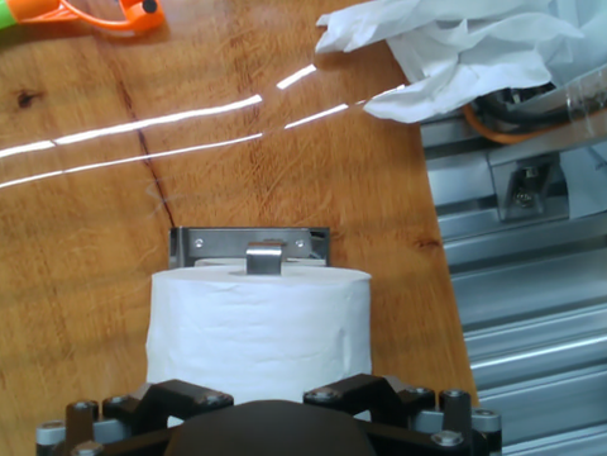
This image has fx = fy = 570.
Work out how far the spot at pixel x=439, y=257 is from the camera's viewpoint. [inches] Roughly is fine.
15 inches

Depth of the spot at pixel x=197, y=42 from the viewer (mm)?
366 millimetres

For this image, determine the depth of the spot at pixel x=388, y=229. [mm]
375 millimetres

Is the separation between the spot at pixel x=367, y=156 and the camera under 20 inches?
yes

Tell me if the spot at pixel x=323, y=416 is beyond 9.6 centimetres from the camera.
yes

